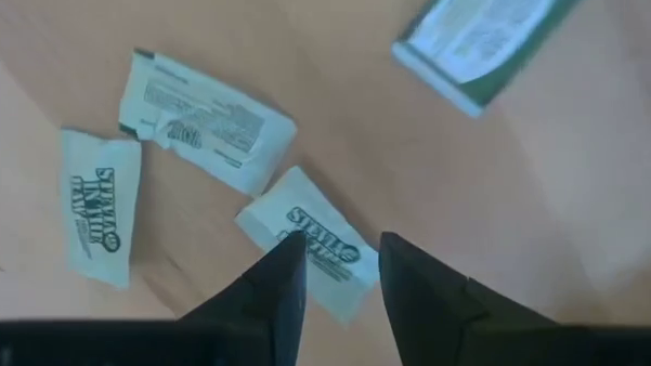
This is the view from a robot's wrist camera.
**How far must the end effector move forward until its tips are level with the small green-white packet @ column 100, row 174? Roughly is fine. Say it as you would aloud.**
four centimetres

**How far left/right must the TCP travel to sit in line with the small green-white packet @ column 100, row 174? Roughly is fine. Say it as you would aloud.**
left ten centimetres

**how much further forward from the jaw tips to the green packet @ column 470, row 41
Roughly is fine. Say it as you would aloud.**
three centimetres

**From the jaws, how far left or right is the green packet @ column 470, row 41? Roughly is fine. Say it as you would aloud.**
right four centimetres

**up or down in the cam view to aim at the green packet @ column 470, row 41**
up

